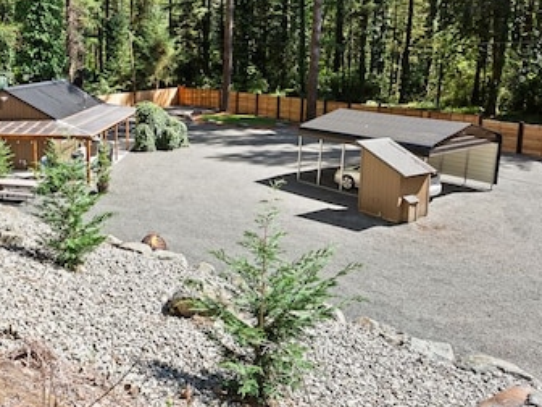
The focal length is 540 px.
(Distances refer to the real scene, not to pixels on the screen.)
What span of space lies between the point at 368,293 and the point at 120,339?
4562 mm

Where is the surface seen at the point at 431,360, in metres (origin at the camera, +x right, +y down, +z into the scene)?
(1.82, 1.79, 6.96)

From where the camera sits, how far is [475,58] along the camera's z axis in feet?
95.6

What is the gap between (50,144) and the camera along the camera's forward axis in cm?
1020

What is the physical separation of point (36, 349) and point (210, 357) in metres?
1.83

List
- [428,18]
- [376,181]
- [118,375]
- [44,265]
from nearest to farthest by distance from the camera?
[118,375], [44,265], [376,181], [428,18]

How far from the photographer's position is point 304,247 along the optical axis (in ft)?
35.4

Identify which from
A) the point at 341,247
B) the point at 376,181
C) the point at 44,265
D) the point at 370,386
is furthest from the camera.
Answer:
the point at 376,181

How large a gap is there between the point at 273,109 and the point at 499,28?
10.7 meters

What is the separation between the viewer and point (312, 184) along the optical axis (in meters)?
15.6

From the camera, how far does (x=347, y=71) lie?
31471 mm

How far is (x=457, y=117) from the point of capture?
78.4 ft

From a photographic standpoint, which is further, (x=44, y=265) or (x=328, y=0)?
(x=328, y=0)

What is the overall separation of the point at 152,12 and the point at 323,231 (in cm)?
2783

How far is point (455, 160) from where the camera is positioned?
53.6ft

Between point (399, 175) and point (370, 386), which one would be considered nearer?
point (370, 386)

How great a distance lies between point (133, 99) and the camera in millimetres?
29593

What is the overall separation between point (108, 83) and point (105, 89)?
1.72 meters

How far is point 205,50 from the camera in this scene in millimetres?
34366

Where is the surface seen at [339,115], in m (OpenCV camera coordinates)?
(2.04, -2.74, 16.80)

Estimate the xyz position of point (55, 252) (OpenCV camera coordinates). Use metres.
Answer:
(-3.16, 0.72, 7.69)

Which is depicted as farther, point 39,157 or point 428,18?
point 428,18

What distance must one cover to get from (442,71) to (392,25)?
446cm
